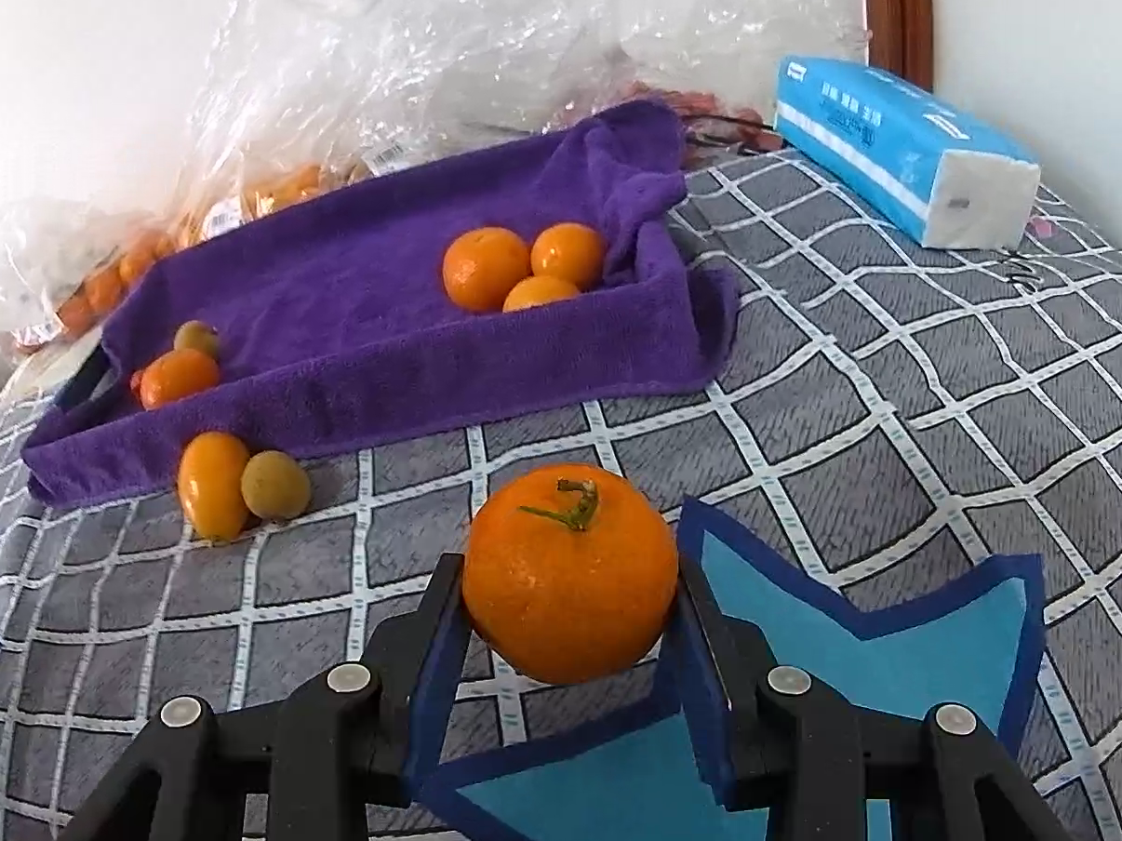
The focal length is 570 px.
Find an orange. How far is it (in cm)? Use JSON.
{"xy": [570, 562], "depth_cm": 9.6}
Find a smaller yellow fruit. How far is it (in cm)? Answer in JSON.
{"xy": [276, 487], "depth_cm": 17.7}
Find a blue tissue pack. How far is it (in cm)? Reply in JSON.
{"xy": [948, 180], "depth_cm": 19.9}
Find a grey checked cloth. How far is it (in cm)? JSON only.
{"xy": [984, 444], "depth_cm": 14.9}
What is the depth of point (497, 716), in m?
0.12
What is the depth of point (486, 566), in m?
0.10
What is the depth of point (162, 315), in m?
0.31
